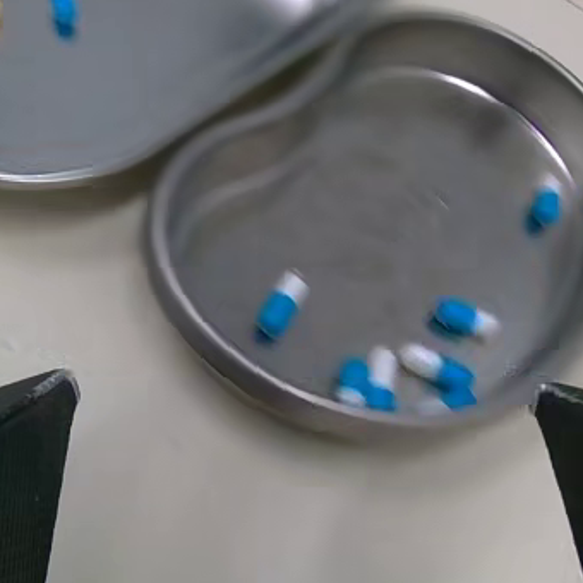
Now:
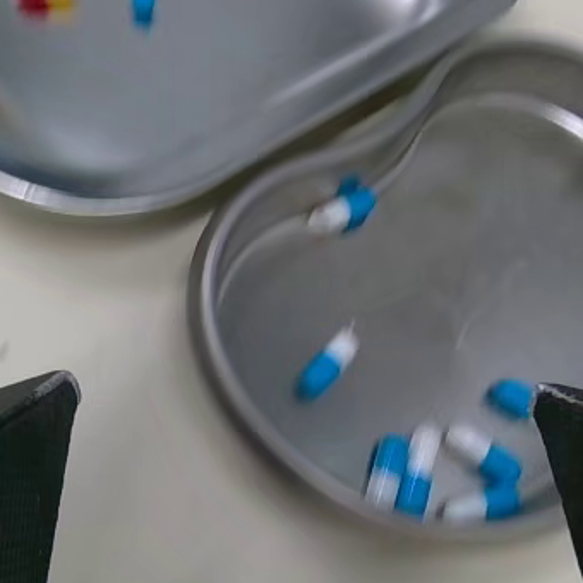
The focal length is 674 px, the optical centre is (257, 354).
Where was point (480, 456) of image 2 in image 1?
[434, 372]
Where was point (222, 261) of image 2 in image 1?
[171, 224]
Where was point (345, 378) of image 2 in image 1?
[302, 315]
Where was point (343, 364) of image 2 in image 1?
[298, 303]
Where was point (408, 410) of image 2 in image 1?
[363, 337]
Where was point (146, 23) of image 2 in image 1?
[69, 33]
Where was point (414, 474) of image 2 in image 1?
[376, 388]
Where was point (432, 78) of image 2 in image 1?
[337, 49]
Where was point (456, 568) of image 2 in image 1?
[429, 468]
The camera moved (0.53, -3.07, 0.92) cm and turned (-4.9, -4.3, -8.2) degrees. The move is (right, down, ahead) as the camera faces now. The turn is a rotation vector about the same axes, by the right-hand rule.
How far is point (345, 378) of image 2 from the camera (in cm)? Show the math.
Same point in image 1: (302, 315)
Lens distortion: small
With the camera's turn undone = (302, 315) rotated by (4.9, 4.3, 8.2) degrees = (363, 267)
Shift in y = 267 - 378 = -111 px
Pixels from centre = 267 - 354 = -87 px
Depth = (focal length × move down - pixels from centre × move ahead) / shift = (674 × (-3.07) - (-87) × 0.92) / (-111) = (-2069.18 - (-80.04)) / (-111) = -1989.14 / (-111) = 17.9 cm
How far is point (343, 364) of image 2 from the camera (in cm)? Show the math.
Same point in image 1: (298, 303)
Lens distortion: small
With the camera's turn undone = (298, 303) rotated by (4.9, 4.3, 8.2) degrees = (361, 254)
Shift in y = 254 - 364 = -110 px
Pixels from centre = 254 - 354 = -100 px
Depth = (focal length × move down - pixels from centre × move ahead) / shift = (674 × (-3.07) - (-100) × 0.92) / (-110) = (-2069.18 - (-92)) / (-110) = -1977.18 / (-110) = 18.0 cm
